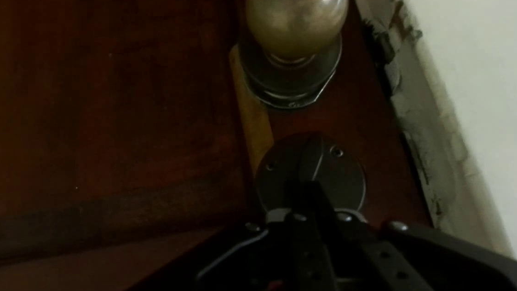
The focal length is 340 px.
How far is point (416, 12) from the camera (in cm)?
19.8
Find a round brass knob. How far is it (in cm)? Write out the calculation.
Location: (295, 20)
Edge pixels: (248, 27), (341, 27)
Apparent size = 341 - 248 = 93 px
Physical size ≈ 4.8 cm
Distance from the camera = focal length × physical size / apparent size = 340 × 4.8 / 93 = 17.5 cm
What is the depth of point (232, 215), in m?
0.216
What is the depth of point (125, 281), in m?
0.197
